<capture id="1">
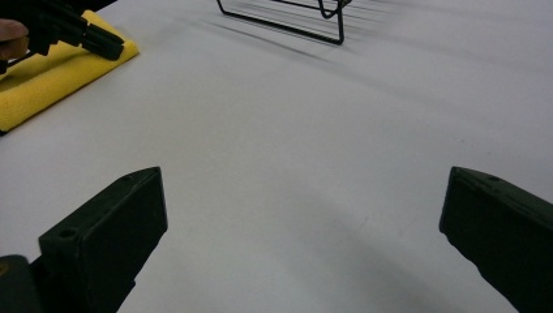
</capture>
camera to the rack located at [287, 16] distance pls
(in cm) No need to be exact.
33
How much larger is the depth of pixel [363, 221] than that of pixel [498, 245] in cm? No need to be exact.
8
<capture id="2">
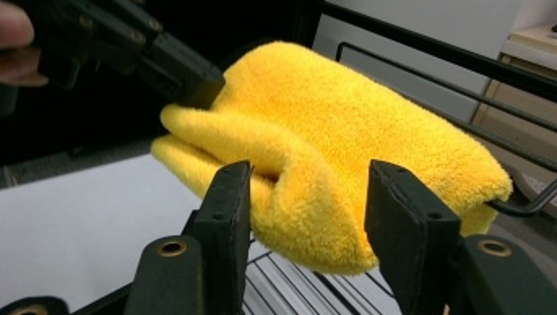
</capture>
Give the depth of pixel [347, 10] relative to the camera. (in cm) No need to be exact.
127
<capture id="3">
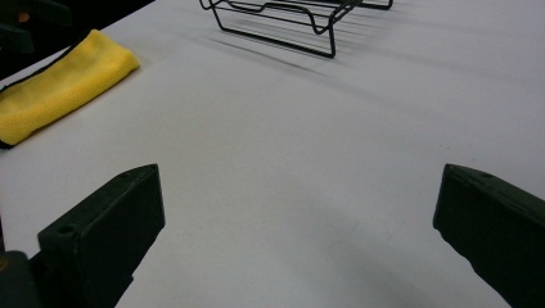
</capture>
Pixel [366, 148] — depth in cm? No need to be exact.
20
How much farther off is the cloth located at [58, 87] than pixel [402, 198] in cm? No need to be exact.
19
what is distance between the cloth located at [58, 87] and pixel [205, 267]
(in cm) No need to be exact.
33
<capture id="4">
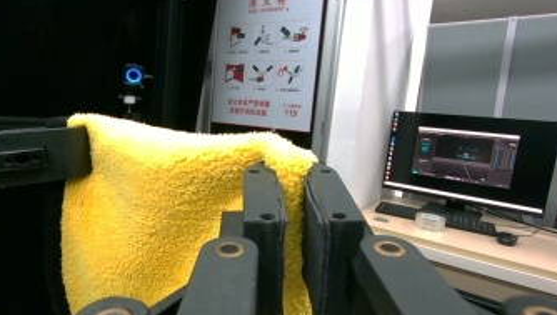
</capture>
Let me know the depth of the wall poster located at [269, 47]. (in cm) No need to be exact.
150
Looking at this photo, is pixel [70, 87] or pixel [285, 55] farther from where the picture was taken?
pixel [285, 55]
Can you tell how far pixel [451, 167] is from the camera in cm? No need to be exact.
157
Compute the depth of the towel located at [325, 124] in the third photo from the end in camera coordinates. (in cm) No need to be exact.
16
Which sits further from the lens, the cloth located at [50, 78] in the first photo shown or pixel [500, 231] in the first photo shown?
cloth located at [50, 78] in the first photo shown
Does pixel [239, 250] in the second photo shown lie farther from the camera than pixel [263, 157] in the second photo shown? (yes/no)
no
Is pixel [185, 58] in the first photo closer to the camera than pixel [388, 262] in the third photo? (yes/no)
no
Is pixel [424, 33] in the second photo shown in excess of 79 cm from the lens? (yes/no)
yes
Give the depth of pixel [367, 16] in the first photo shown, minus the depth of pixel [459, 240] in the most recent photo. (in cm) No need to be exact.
-98
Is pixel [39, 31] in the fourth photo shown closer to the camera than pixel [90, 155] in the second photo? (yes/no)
yes
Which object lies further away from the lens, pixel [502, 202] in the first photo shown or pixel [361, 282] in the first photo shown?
pixel [361, 282] in the first photo shown
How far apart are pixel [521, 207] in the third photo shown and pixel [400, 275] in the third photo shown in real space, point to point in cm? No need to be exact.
9
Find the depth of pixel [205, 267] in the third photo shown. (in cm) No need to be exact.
17
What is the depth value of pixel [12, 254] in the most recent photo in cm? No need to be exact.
123
